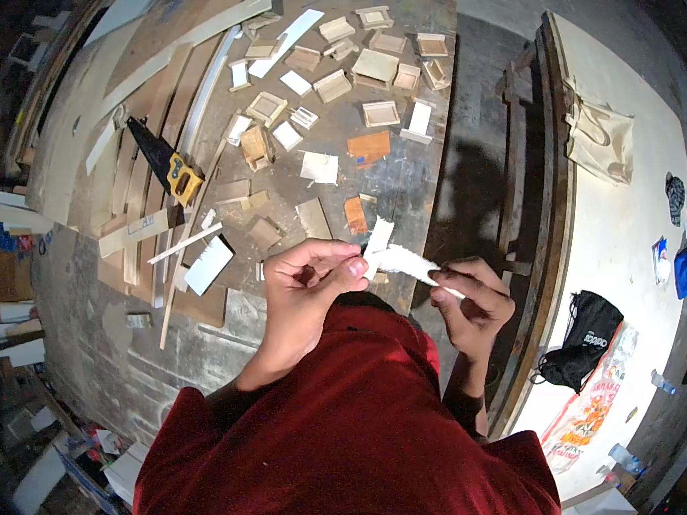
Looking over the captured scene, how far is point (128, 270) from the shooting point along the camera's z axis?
2.066 ft

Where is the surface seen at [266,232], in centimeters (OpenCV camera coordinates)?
(-18.4, -5.8, 64.3)

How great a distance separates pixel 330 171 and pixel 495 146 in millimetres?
1117

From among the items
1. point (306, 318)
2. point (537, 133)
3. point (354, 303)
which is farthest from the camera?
point (537, 133)

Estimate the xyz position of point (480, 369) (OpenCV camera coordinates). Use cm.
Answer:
(17.3, 14.4, 30.2)

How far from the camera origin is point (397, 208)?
2.137 ft

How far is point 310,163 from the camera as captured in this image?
26.24 inches

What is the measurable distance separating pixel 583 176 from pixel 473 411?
2.573 feet

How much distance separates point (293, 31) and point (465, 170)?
3.470 ft

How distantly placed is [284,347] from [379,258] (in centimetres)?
12.1

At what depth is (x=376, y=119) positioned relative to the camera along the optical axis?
63.2 cm

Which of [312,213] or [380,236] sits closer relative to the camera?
[380,236]

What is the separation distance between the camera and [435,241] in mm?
1378

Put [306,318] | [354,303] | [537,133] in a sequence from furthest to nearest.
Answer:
[537,133], [354,303], [306,318]

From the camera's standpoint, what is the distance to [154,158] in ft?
2.02

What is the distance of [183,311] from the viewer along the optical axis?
0.70 meters

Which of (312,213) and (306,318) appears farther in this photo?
(312,213)

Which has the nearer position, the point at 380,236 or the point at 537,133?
the point at 380,236

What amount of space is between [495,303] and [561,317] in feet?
2.18

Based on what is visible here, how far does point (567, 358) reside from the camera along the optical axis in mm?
627

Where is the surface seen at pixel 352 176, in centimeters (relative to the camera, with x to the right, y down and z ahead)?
(2.1, -19.7, 66.0)

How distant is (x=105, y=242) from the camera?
611 mm

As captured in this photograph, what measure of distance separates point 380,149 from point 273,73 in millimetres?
394
